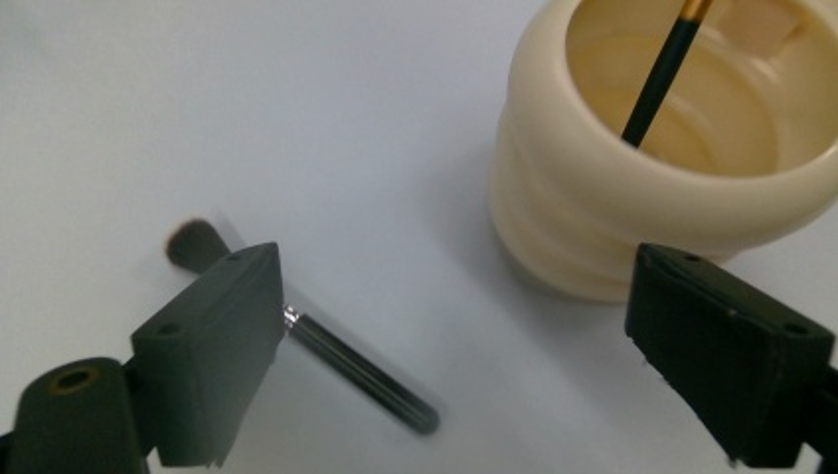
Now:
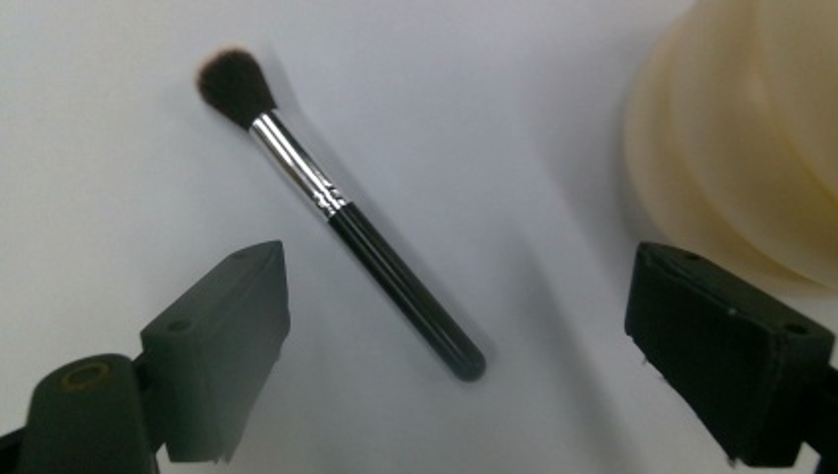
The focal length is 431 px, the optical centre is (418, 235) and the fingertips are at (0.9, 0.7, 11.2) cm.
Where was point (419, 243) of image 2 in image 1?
[366, 333]
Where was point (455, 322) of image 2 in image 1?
[406, 387]
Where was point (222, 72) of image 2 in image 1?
[185, 238]
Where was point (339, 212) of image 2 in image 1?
[296, 324]
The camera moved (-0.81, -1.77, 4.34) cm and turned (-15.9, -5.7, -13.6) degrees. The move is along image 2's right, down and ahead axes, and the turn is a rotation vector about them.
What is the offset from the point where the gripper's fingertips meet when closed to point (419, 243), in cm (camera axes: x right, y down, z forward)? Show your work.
Same point in image 1: (366, 333)
Lens distortion: small
Without the rotation = (366, 333) rotated by (15.9, 5.7, 13.6) degrees = (403, 203)
Parallax in y = 203 − 243 = -40 px
Pixels from centre = 203 − 235 = -32 px
Depth = (focal length × move down − pixels from centre × move ahead) ÷ parallax = (431 × (-1.77) − (-32) × 4.34) ÷ (-40) = (-762.87 − (-138.88)) ÷ (-40) = -623.99 ÷ (-40) = 15.6 cm
Right of the camera = (x − centre x) × depth ÷ focal length = (419 − 418) × 15.6 ÷ 431 = 0.0 cm
Down from the camera = (y − centre y) × depth ÷ focal length = (243 − 235) × 15.6 ÷ 431 = 0.3 cm
Offset = (right, down, depth) − fingertips = (0.0, 0.3, 15.6) − (0.9, 0.7, 11.2) = (-0.9, -0.4, 4.4) cm
Would closing now pinch that exact spot? no
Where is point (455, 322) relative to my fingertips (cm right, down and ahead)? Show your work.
Same point in image 1: (406, 387)
Lens distortion: small
Without the rotation = (406, 387) rotated by (15.9, 5.7, 13.6) degrees = (429, 261)
Parallax in y = 261 − 322 = -61 px
Pixels from centre = 261 − 235 = 26 px
Depth = (focal length × move down − pixels from centre × move ahead) ÷ parallax = (431 × (-1.77) − 26 × 4.34) ÷ (-61) = (-762.87 − 112.84) ÷ (-61) = -875.71 ÷ (-61) = 14.4 cm
Right of the camera = (x − centre x) × depth ÷ focal length = (455 − 418) × 14.4 ÷ 431 = 1.2 cm
Down from the camera = (y − centre y) × depth ÷ focal length = (322 − 235) × 14.4 ÷ 431 = 2.9 cm
Offset = (right, down, depth) − fingertips = (1.2, 2.9, 14.4) − (0.9, 0.7, 11.2) = (0.3, 2.2, 3.2) cm
Would closing now pinch that exact spot? no
